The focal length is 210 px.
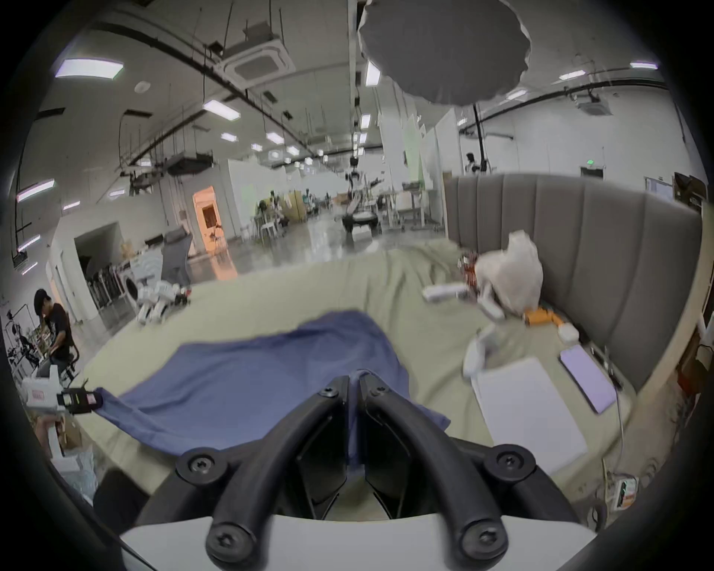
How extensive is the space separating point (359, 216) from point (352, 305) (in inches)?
141.80

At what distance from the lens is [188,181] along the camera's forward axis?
202.96 inches

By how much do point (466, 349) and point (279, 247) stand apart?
442.9cm

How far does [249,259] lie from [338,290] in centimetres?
387.6

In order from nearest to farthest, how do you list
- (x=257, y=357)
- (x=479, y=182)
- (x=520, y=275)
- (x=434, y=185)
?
(x=520, y=275), (x=257, y=357), (x=479, y=182), (x=434, y=185)

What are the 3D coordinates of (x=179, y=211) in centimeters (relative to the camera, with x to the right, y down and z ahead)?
(-612.0, -257.8, 530.3)

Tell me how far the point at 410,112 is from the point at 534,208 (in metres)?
6.186

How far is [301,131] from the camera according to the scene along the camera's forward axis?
599.8 centimetres

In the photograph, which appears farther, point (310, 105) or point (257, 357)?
point (310, 105)

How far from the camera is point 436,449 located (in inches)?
1.89

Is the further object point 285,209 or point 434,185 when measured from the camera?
point 285,209

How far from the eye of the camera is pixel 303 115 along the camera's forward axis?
18.604 feet

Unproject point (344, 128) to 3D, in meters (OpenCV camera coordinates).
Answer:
(-0.426, -5.436, 5.963)

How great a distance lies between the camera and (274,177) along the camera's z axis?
20.984 feet

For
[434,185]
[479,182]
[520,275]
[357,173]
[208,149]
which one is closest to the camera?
[520,275]

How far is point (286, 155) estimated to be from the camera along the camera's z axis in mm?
6296

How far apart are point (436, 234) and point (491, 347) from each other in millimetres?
3130

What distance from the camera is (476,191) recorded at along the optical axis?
69.2 centimetres

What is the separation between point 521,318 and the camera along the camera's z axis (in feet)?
1.391

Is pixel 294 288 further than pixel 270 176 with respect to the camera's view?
No

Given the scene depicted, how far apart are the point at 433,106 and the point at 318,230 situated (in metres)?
5.335

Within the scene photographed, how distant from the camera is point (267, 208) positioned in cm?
592.7

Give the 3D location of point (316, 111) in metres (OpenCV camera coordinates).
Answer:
(-1.398, -6.013, 5.570)
